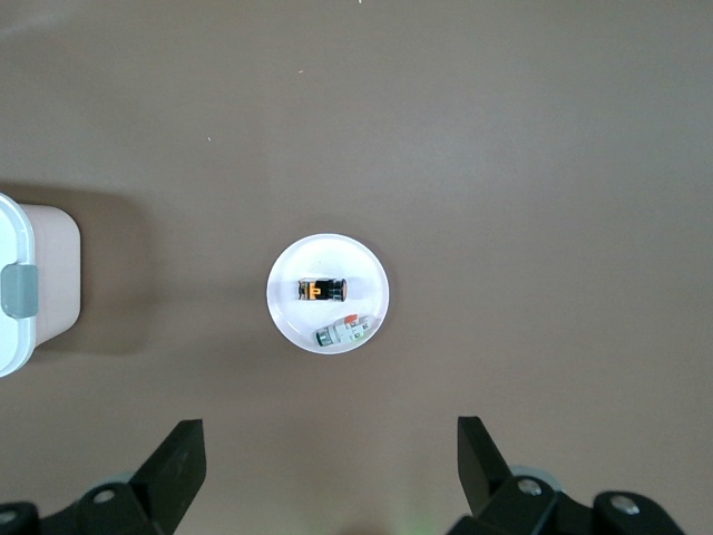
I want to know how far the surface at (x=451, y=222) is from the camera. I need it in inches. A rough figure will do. 26 in, roughly.
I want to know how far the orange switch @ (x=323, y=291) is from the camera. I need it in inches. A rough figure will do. 25 in, roughly.
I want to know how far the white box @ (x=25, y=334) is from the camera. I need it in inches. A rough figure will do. 21 in, roughly.
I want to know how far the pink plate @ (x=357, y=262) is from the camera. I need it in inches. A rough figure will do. 26 in, roughly.
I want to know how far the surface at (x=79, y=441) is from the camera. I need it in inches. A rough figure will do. 28 in, roughly.
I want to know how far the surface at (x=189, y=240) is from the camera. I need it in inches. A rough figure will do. 26 in, roughly.
